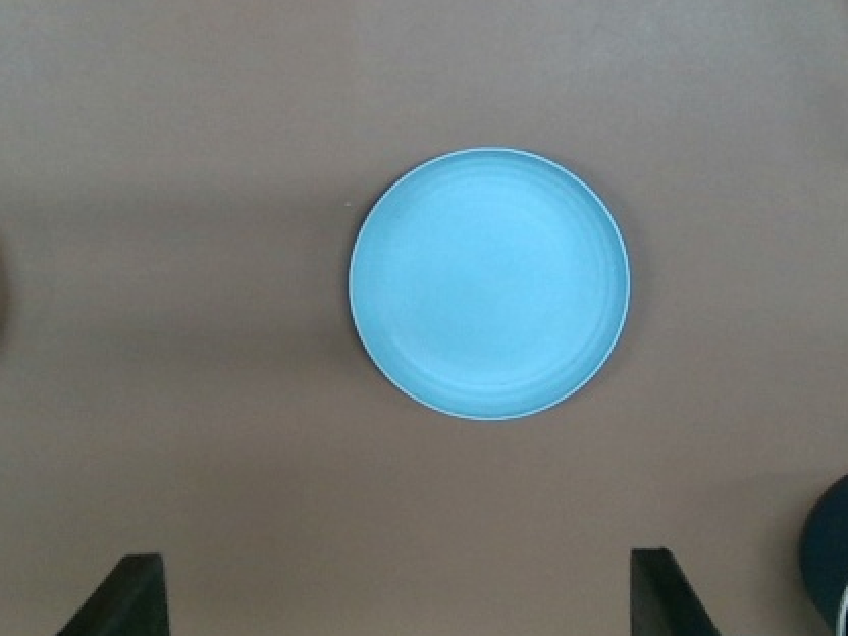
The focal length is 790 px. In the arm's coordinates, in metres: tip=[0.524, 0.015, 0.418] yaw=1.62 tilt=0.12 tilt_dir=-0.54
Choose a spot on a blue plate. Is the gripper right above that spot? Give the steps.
Blue plate: pixel (492, 266)
Going straight down, the gripper lands at: (469, 234)
Error right in the picture ≈ 0.016 m
Error up in the picture ≈ -0.024 m
Picture right, in the arm's axes = (cos(yaw), sin(yaw)) = (cos(1.62), sin(1.62)) = (-0.049, 0.999)
Picture up, in the arm's axes = (-sin(yaw), cos(yaw)) = (-0.999, -0.049)
Move = error right × picture right + error up × picture up = 0.016 × (-0.049, 0.999) + (-0.024) × (-0.999, -0.049) = (0.023, 0.017) m
Target = tip + move = (0.524, 0.015) + (0.023, 0.017) = (0.547, 0.032) m
Length of the move = √(0.023² + 0.017²) = 0.029 m
Lined up (within 0.02 m)? 0.029 ≥ 0.02, so no
